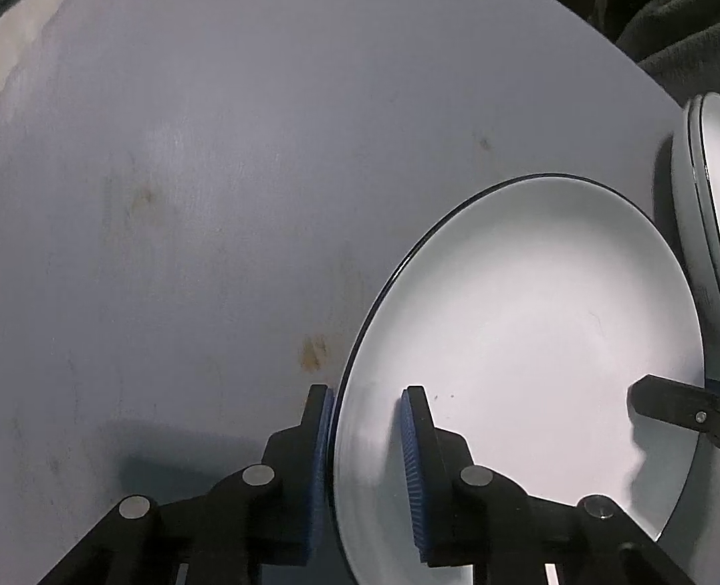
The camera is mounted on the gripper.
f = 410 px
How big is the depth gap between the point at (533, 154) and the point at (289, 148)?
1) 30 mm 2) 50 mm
1
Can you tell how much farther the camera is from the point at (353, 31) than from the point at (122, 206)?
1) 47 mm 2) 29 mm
2
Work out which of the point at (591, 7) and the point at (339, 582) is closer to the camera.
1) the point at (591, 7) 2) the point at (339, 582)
2
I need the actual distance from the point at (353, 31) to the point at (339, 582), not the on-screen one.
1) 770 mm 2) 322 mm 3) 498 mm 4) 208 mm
4
